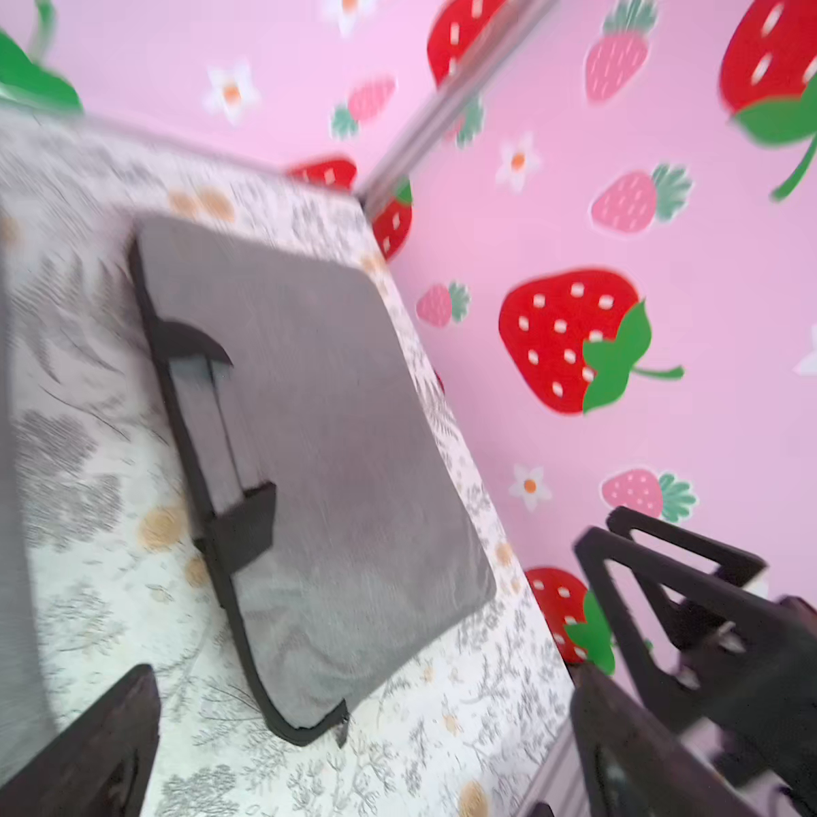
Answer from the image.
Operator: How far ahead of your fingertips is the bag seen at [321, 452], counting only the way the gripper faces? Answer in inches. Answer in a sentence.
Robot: The forward distance from the fingertips along the tool axis to the bag seen at [321, 452] is 11.1 inches.
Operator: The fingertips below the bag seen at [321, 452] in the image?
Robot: Yes.
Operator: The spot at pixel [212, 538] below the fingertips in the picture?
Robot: No.
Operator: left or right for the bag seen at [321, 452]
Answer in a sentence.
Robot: The bag seen at [321, 452] is positioned to the gripper's left.
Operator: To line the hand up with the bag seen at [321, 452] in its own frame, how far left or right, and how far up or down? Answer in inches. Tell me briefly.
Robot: Go 1.7 inches to the left and 4.4 inches down.
